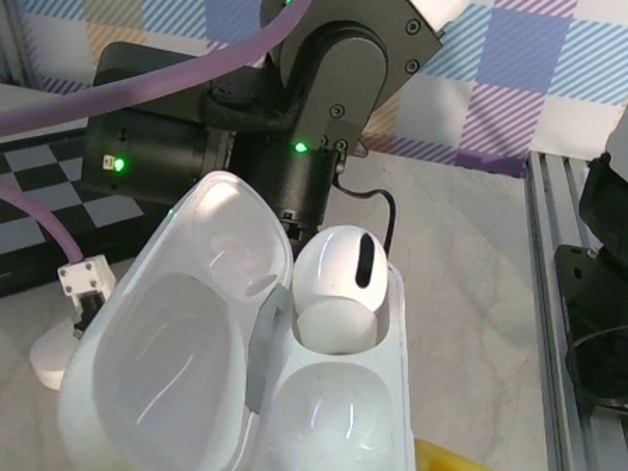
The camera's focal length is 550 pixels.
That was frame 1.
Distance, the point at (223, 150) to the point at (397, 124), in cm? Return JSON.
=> {"estimate_cm": 51.4}
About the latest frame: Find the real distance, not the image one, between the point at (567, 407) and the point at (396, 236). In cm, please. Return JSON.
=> {"estimate_cm": 22.3}
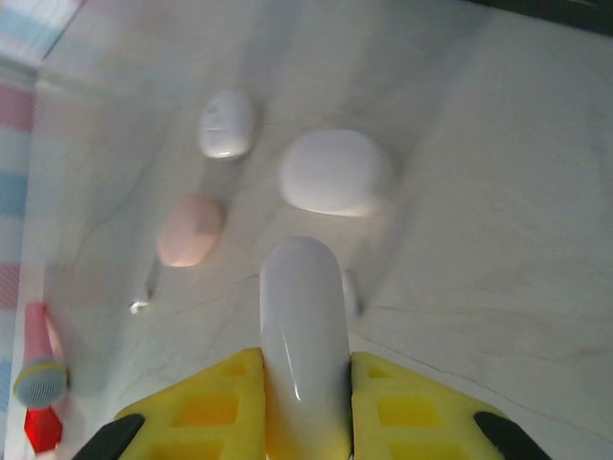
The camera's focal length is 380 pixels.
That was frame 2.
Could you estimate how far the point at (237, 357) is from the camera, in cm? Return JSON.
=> {"estimate_cm": 8.5}
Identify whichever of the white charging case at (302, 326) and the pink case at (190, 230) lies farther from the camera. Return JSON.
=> {"estimate": "pink case"}
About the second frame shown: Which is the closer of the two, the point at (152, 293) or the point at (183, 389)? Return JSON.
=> {"estimate": "point at (183, 389)"}
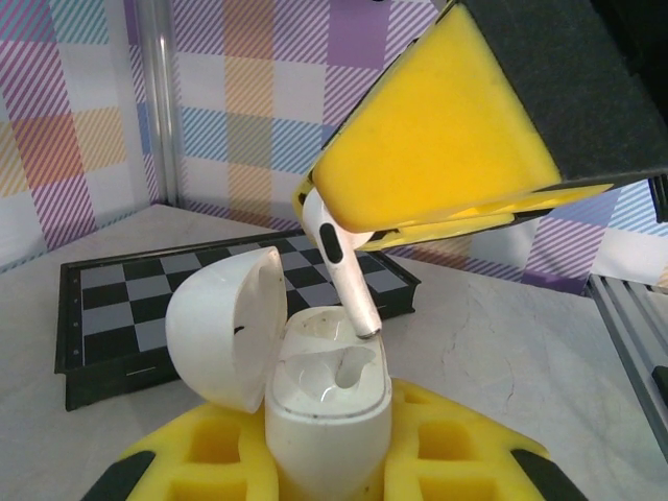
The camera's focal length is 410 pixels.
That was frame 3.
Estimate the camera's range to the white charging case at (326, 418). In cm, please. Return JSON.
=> {"estimate_cm": 5.6}
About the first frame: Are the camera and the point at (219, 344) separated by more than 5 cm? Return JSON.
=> {"estimate": true}
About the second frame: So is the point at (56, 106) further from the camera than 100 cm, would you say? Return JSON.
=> {"estimate": false}
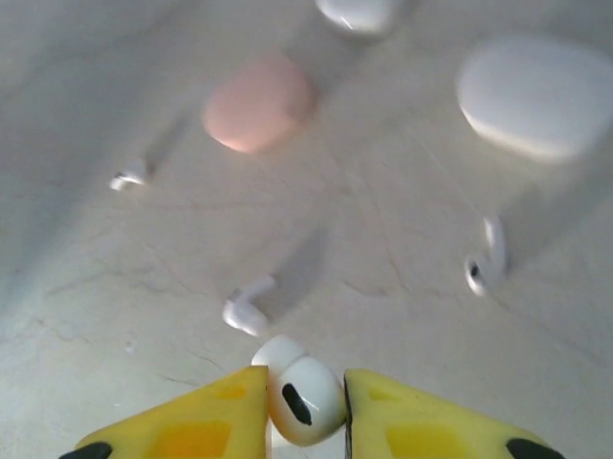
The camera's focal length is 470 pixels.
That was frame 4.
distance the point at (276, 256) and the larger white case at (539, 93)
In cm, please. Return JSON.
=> {"estimate_cm": 14.0}
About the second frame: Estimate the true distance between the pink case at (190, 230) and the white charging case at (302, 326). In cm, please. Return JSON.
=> {"estimate_cm": 19.2}
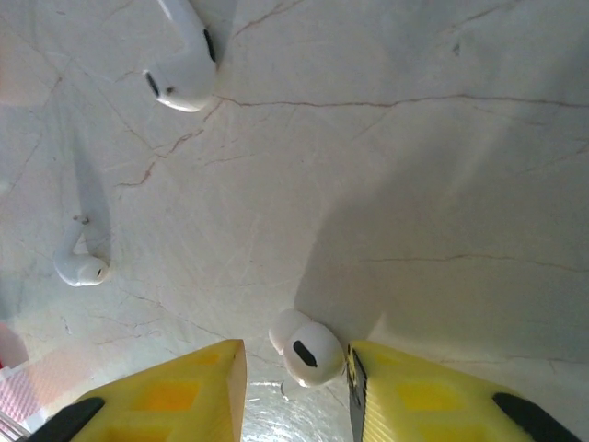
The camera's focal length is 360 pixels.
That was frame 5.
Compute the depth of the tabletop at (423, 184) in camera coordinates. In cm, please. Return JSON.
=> {"estimate_cm": 7.2}
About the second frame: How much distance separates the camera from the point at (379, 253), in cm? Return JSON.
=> {"estimate_cm": 18.6}
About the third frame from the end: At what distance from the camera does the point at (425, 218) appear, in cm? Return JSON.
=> {"estimate_cm": 7.4}
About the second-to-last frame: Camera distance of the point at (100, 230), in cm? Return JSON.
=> {"estimate_cm": 31.1}
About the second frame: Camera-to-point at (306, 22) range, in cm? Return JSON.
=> {"estimate_cm": 23.6}
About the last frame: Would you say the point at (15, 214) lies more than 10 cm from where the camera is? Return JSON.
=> {"estimate": true}
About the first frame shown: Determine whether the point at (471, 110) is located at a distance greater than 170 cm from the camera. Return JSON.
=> {"estimate": false}
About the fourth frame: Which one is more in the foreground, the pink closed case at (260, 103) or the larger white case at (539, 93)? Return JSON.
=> {"estimate": "larger white case"}
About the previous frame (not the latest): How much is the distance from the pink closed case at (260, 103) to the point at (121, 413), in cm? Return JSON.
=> {"estimate_cm": 19.5}
